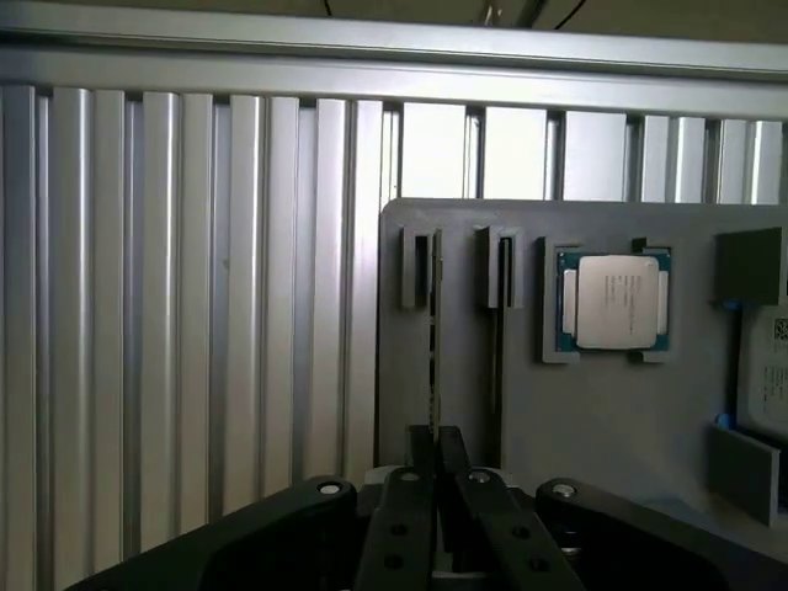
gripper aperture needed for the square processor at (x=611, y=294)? ~51 millimeters.
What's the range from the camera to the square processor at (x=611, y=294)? ~216 millimeters.
